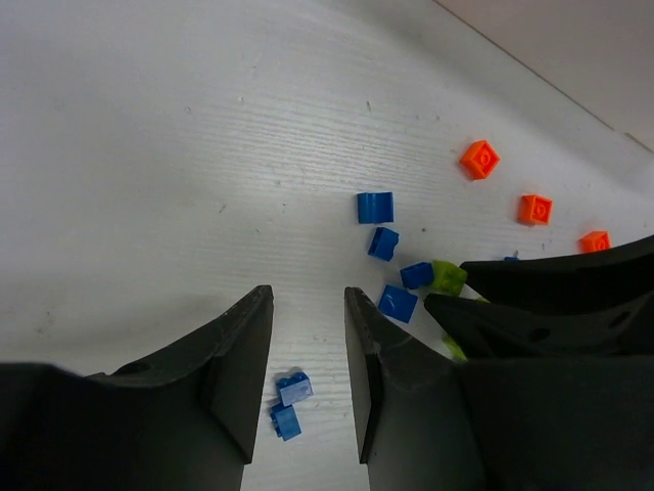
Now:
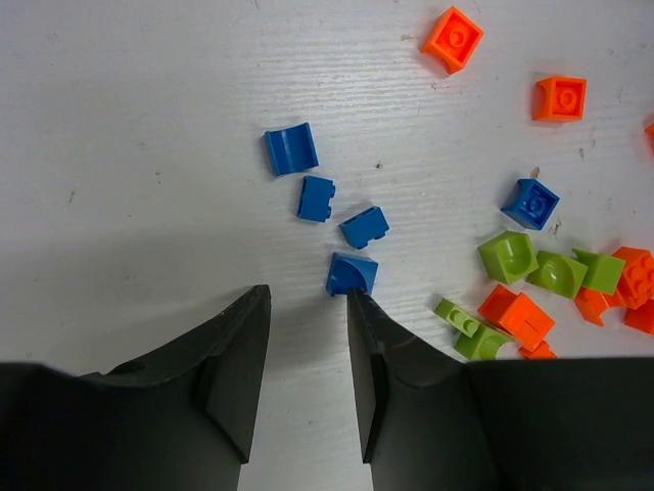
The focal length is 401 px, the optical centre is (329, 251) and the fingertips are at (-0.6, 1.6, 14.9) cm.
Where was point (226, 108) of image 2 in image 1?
[337, 171]
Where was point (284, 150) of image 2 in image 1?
[371, 207]
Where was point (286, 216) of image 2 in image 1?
[361, 252]
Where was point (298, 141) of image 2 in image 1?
[383, 203]
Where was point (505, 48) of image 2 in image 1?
[507, 171]
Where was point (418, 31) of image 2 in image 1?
[459, 148]
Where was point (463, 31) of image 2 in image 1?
[488, 155]
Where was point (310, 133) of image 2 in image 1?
[392, 199]
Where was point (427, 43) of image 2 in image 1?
[466, 158]
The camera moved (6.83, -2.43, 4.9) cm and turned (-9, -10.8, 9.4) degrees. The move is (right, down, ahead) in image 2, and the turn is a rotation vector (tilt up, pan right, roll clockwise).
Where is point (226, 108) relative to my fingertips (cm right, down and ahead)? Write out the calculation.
Match in image 1: (337, 171)
Lens distortion: small
Without the rotation = (337, 171) rotated by (9, 10.8, -9.4) degrees = (396, 94)
Disparity in x = 396 - 226 = 170 px
Pixels from centre = 396 - 329 = 67 px
Depth = (focal length * move right - pixels from centre * move ahead) / disparity = (401 * 6.83 - 67 * 4.9) / 170 = (2738.83 - 328.3) / 170 = 2410.53 / 170 = 14.2 cm
Right of the camera = (x - centre x) * depth / focal length = (226 - 329) * 14.2 / 401 = -3.6 cm
Down from the camera = (y - centre y) * depth / focal length = (108 - 251) * 14.2 / 401 = -5.1 cm
Offset = (right, down, depth) - fingertips = (-3.6, -5.1, 14.2) - (-0.6, 1.6, 14.9) = (-3.0, -6.7, -0.7) cm
Between the fingers? no
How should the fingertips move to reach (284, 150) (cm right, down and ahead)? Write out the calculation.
Match in image 1: (371, 207)
Lens distortion: small
Without the rotation = (371, 207) rotated by (9, 10.8, -9.4) degrees = (439, 125)
Disparity in x = 439 - 284 = 155 px
Pixels from centre = 439 - 329 = 110 px
Depth = (focal length * move right - pixels from centre * move ahead) / disparity = (401 * 6.83 - 110 * 4.9) / 155 = (2738.83 - 539) / 155 = 2199.83 / 155 = 14.2 cm
Right of the camera = (x - centre x) * depth / focal length = (284 - 329) * 14.2 / 401 = -1.6 cm
Down from the camera = (y - centre y) * depth / focal length = (150 - 251) * 14.2 / 401 = -3.6 cm
Offset = (right, down, depth) - fingertips = (-1.6, -3.6, 14.2) - (-0.6, 1.6, 14.9) = (-1.0, -5.2, -0.7) cm
Between the fingers? no
